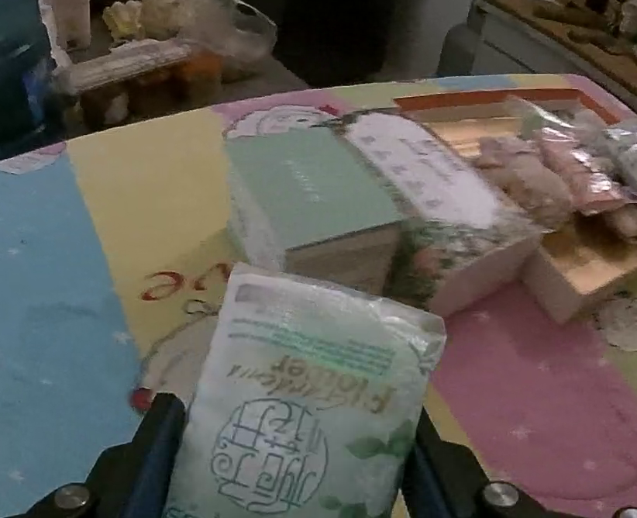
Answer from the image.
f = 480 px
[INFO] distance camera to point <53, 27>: 96.7 cm
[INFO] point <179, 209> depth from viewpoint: 31.0 cm
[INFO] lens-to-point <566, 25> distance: 105.8 cm
